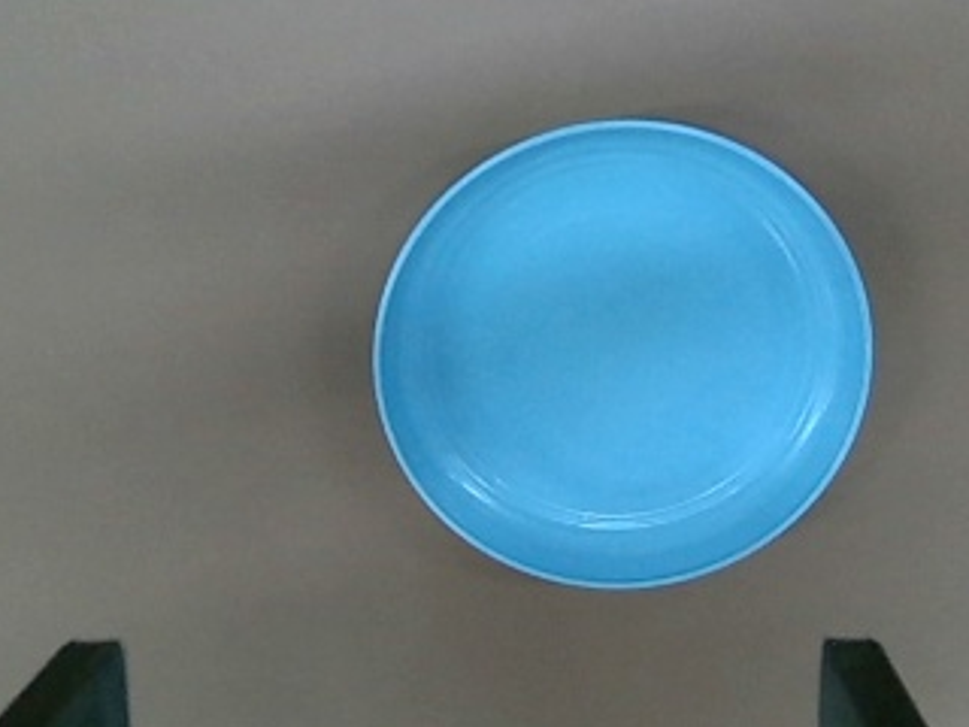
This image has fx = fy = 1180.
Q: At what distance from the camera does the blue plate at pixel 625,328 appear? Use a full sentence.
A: By my estimate, the blue plate at pixel 625,328 is 48.5 centimetres from the camera.
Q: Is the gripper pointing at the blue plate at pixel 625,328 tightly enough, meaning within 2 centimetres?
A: No
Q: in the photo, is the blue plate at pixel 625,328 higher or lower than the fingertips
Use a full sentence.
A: The blue plate at pixel 625,328 is higher in the photo.
